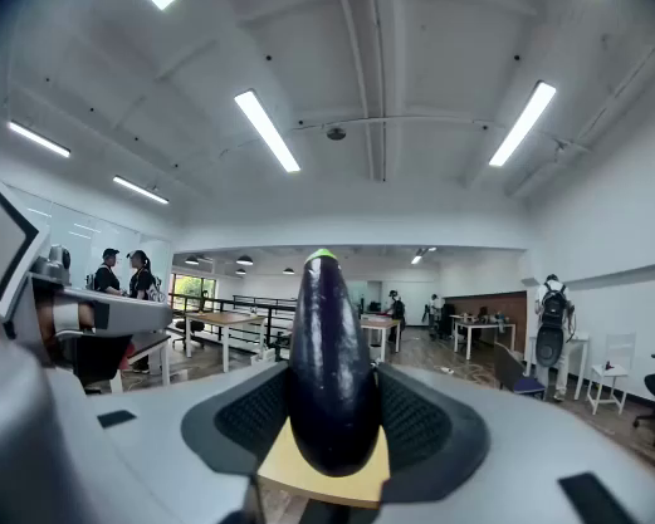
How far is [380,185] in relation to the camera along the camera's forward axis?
3492mm

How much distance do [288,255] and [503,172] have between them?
566.4cm

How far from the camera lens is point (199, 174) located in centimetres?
377.7

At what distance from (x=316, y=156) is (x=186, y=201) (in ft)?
14.374

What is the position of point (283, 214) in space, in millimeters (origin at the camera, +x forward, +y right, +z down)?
(3902, -927, -1007)

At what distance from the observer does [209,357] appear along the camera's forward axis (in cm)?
294.1

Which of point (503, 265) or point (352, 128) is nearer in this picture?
point (352, 128)

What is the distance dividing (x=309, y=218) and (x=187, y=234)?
365.2 centimetres

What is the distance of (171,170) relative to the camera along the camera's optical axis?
351.4cm

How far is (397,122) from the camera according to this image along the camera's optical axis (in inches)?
83.93

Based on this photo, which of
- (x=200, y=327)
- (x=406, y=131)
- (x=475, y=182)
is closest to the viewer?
(x=406, y=131)

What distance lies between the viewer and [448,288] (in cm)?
538.4

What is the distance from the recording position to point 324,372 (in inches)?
3.04

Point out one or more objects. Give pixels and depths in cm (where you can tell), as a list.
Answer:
- eggplant (331, 375): 7.6 cm
- yellow table (297, 468)

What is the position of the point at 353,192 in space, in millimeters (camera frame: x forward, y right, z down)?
(3596, 510, -1364)

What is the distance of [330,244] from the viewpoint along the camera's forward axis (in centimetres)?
348.7

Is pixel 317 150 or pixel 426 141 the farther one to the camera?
pixel 317 150

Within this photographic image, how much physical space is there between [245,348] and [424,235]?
13.244 feet
